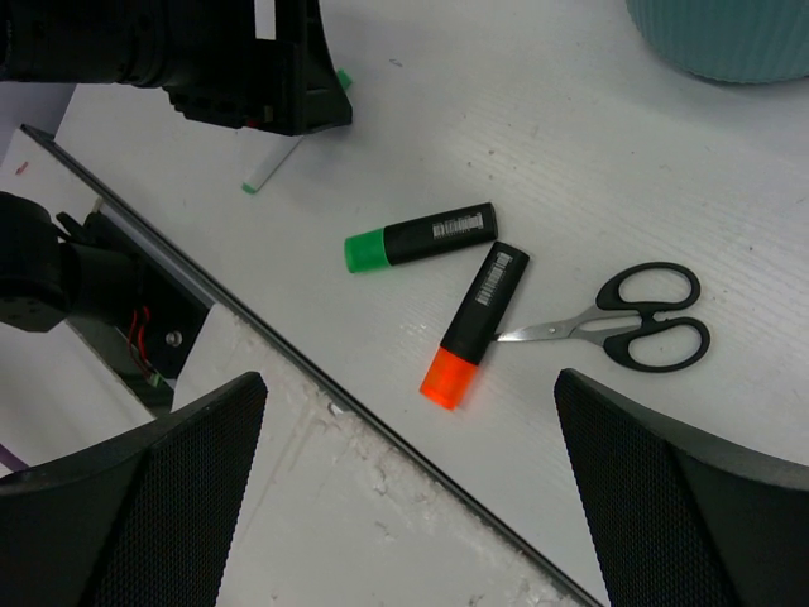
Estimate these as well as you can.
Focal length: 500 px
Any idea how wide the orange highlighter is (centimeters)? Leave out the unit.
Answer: 2.6
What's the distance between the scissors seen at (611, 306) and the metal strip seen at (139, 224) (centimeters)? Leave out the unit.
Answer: 42.2
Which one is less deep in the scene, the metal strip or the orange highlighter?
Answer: orange highlighter
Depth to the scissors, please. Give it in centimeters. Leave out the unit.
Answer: 27.1
